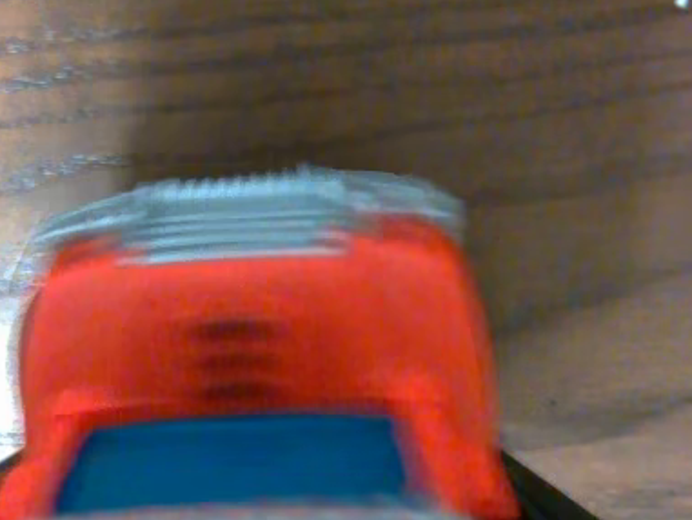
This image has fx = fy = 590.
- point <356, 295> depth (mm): 75
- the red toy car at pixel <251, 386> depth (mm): 72
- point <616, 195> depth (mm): 104
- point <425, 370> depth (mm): 76
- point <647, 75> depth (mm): 100
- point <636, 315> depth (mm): 110
